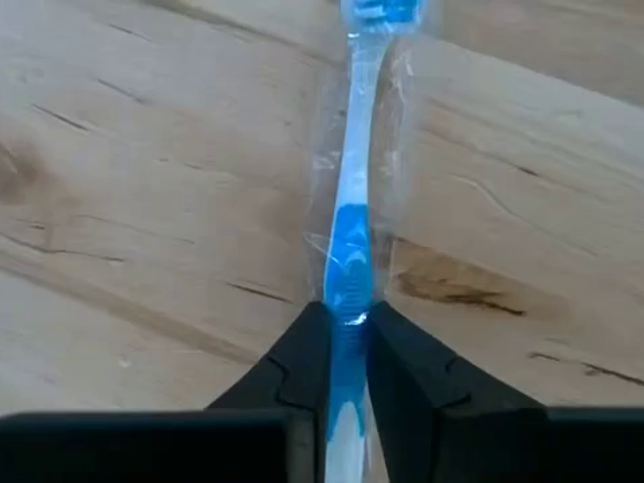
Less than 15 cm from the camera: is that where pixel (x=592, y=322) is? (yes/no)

Yes

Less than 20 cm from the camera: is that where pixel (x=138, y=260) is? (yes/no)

Yes

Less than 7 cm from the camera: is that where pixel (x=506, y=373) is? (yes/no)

No

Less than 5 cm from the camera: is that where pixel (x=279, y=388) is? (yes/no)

No

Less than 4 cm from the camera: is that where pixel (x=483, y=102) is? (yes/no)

No

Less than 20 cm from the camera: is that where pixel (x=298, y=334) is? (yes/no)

Yes

